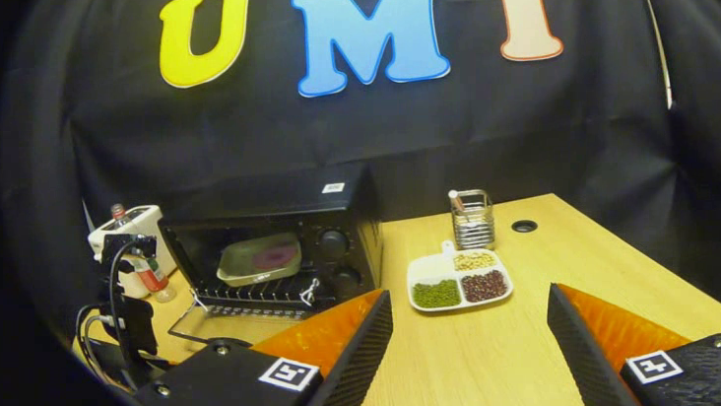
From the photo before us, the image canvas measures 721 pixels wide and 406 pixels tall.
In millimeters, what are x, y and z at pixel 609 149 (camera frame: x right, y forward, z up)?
(588, 573, 134)

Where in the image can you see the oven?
(273, 238)

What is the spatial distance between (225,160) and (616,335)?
795 millimetres

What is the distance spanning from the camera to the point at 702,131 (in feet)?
1.242

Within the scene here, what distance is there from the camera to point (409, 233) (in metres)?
0.663

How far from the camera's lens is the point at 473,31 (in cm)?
54.5

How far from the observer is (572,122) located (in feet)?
1.895

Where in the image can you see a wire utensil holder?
(472,219)

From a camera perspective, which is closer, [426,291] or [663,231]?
[426,291]

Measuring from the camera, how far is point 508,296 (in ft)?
1.287

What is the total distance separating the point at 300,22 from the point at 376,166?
40.7cm

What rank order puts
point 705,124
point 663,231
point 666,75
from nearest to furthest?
point 705,124
point 666,75
point 663,231

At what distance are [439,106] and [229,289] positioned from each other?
563 millimetres

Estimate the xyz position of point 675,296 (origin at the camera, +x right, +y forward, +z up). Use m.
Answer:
(0.381, 0.240, -0.166)

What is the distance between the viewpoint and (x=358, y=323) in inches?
4.94

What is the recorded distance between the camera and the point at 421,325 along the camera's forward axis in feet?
1.288

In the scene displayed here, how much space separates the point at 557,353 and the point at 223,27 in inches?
36.70

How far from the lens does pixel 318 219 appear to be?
400mm
